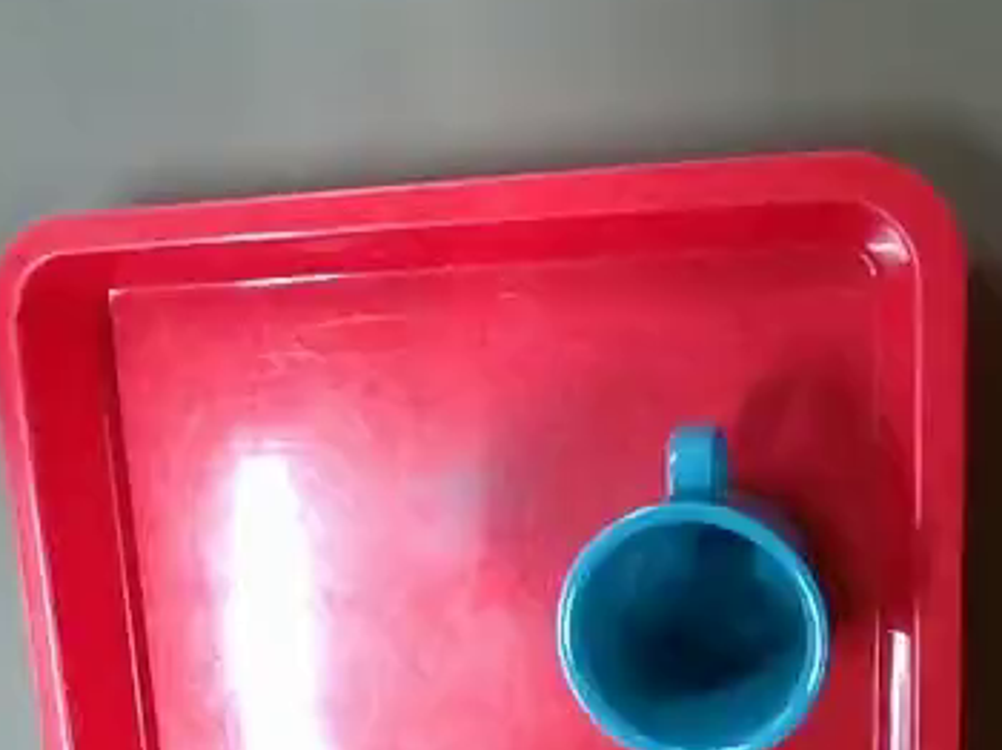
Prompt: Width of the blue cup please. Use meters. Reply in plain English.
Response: The real width of the blue cup is roughly 0.076 m.

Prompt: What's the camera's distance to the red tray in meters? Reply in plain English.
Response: The red tray is at a depth of 0.411 m.

